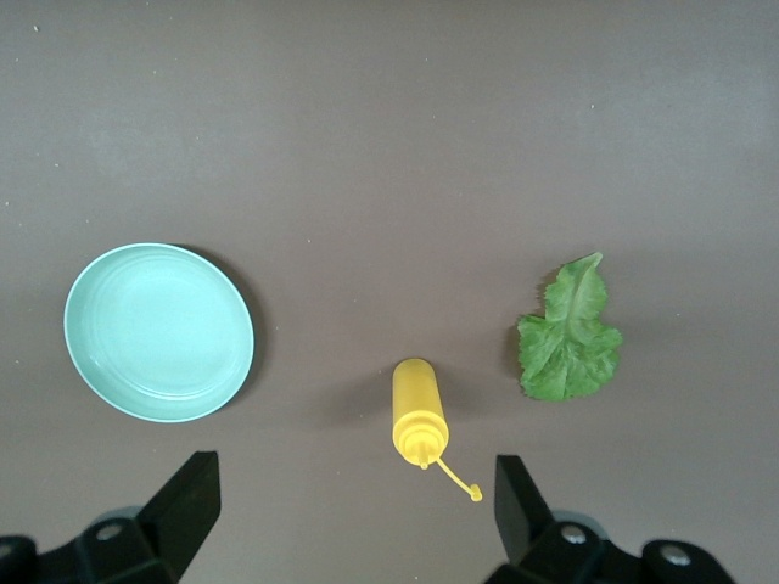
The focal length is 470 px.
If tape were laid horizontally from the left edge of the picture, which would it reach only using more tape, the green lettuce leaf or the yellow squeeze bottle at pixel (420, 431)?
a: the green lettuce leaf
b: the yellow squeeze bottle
a
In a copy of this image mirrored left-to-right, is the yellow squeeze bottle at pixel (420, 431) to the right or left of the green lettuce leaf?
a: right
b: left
a
